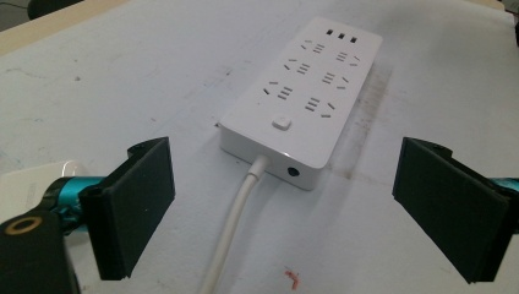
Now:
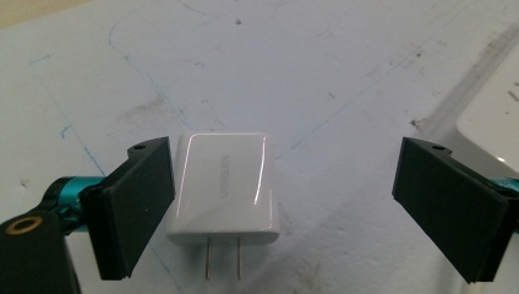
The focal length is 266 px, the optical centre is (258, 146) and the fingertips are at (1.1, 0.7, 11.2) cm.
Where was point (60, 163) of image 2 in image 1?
out of view
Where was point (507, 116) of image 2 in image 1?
[258, 106]
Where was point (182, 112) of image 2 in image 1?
[20, 161]
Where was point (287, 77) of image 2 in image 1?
[116, 114]
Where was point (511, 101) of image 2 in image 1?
[263, 94]
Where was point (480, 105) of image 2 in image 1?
[239, 103]
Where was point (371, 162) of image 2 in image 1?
[179, 161]
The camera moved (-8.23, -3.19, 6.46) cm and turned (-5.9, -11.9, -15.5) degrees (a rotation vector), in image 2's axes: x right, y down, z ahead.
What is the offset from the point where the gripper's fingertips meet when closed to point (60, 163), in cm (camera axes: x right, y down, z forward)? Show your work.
Same point in image 1: out of view, so can't triangulate
Depth by eye ≈ 13.9 cm
Right of the camera ≈ -10.5 cm
Down from the camera ≈ 0.9 cm
From the fingertips = (right, down, depth) − fingertips = (-10.5, 0.9, 13.9) − (1.1, 0.7, 11.2) = (-11.6, 0.2, 2.7) cm
Between the fingers? no
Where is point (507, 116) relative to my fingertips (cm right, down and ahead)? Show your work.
Same point in image 1: (258, 106)
Lens distortion: small
Without the rotation = (258, 106) rotated by (5.9, 11.9, 15.5) degrees = (329, 85)
Shift in x = 329 − 507 = -178 px
Pixels from centre = 329 − 258 = 71 px
Depth = (focal length × move right − pixels from centre × move ahead) ÷ shift = (266 × (-8.23) − 71 × 6.46) ÷ (-178) = (-2189.18 − 458.66) ÷ (-178) = -2647.84 ÷ (-178) = 14.9 cm
Right of the camera ≈ 14.1 cm
Down from the camera ≈ -1.7 cm
From the fingertips = (right, down, depth) − fingertips = (14.1, -1.7, 14.9) − (1.1, 0.7, 11.2) = (13.0, -2.4, 3.7) cm
Between the fingers? no
